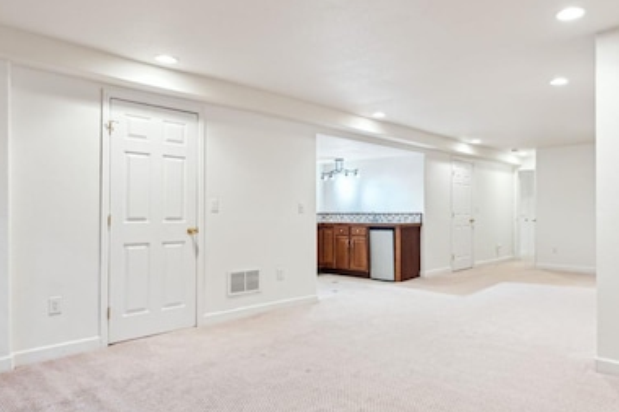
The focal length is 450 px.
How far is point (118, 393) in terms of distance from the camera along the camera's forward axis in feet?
9.17

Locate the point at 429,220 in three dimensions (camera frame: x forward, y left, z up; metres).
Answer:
(7.37, -2.04, -0.25)

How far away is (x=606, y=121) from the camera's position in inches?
106

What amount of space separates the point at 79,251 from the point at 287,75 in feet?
7.29

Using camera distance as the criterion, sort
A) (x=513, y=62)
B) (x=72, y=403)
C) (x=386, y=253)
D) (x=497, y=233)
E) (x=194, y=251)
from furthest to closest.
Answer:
(x=497, y=233) > (x=386, y=253) > (x=194, y=251) > (x=513, y=62) > (x=72, y=403)

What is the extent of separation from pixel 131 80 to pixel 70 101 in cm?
46

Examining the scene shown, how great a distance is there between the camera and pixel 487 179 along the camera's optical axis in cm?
885

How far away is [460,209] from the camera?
26.4ft

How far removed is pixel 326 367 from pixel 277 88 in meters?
2.75

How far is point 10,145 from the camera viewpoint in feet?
11.3

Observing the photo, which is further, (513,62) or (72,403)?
(513,62)

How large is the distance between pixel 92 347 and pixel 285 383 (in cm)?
180

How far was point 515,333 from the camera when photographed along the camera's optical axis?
3.69 meters

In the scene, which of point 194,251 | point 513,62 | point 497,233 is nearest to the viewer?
point 513,62

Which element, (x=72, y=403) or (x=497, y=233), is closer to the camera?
(x=72, y=403)

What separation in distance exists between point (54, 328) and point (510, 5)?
384 centimetres

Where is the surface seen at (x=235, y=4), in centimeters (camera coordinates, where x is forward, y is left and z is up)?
(277, 41, 117)

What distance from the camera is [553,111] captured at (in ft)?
16.9

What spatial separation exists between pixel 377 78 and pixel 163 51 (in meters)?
1.78

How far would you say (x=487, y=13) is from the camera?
8.86ft

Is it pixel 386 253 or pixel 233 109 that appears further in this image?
pixel 386 253

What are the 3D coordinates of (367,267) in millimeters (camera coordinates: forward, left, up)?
(7303, -984, -1021)

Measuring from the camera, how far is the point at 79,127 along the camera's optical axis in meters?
3.79
